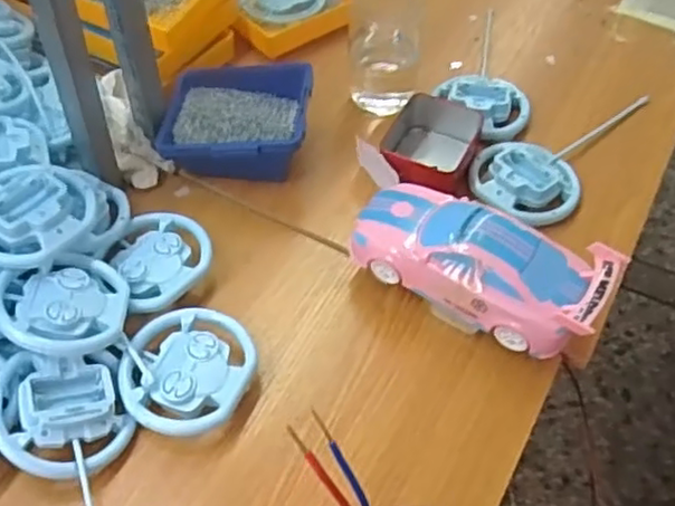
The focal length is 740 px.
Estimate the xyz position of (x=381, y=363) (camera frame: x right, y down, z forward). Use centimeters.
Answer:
(3.5, 8.7, 59.7)

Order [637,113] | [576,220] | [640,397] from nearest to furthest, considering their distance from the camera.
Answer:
[576,220]
[637,113]
[640,397]

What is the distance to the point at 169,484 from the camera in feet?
1.782

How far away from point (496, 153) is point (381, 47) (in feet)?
0.518

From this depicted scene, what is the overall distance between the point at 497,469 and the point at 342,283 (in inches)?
7.64

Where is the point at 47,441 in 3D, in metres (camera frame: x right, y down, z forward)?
(-0.200, 0.129, 0.517)

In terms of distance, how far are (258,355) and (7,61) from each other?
0.383m

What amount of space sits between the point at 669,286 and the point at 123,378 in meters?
1.106

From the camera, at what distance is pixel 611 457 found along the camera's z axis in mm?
1212

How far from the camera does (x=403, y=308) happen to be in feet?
2.048

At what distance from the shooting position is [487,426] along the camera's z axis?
0.558 metres

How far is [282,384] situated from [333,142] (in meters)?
0.271

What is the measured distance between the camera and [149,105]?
0.666 metres

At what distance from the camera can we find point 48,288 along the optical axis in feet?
1.850

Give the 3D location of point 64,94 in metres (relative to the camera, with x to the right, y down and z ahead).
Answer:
(-0.224, -0.130, 0.597)

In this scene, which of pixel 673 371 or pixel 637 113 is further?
pixel 673 371

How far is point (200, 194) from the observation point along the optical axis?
2.289 feet

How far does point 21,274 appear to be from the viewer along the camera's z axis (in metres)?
0.576

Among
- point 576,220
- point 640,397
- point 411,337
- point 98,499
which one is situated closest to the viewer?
point 98,499

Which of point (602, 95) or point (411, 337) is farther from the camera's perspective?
point (602, 95)

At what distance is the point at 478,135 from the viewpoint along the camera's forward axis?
0.693m

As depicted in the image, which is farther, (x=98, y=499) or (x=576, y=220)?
(x=576, y=220)

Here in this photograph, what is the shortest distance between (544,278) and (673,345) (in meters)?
0.893
